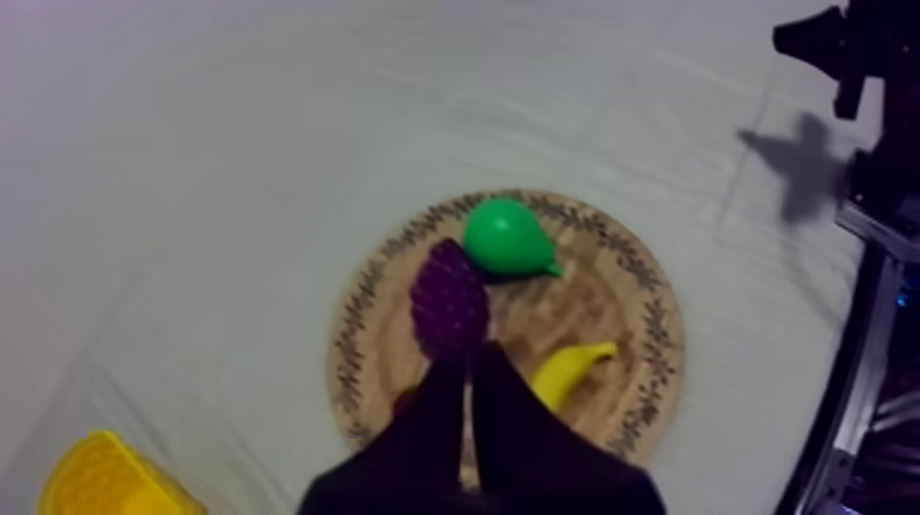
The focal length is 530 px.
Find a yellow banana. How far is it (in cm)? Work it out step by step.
Location: (567, 365)
Edges: (557, 351), (582, 377)
Size in the image = sqrt((582 - 557)^2 + (377 - 351)^2) = 36 px
True size ≈ 3.1 cm
Depth = focal length * true size / size in the image = 530 * 3.1 / 36 = 45.6 cm
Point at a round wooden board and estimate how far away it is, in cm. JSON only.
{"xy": [608, 303], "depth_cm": 48.4}
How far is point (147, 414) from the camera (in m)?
0.51
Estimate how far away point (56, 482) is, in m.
0.36
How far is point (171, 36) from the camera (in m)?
0.55
